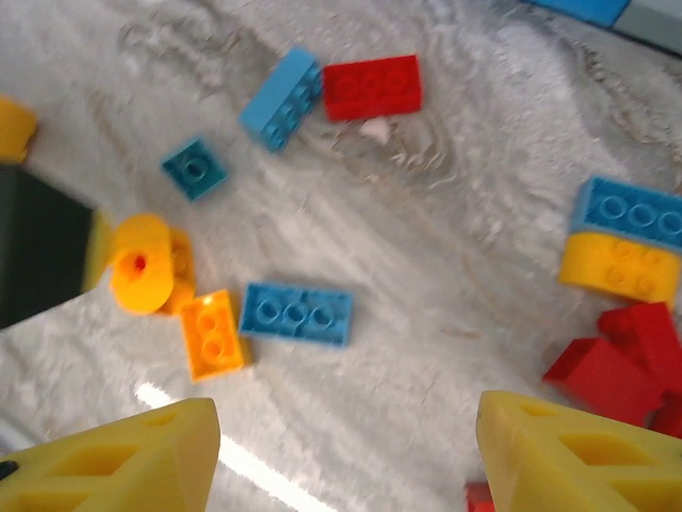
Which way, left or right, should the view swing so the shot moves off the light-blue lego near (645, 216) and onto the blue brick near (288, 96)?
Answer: left
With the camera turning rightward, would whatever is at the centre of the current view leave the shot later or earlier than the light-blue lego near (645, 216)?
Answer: earlier
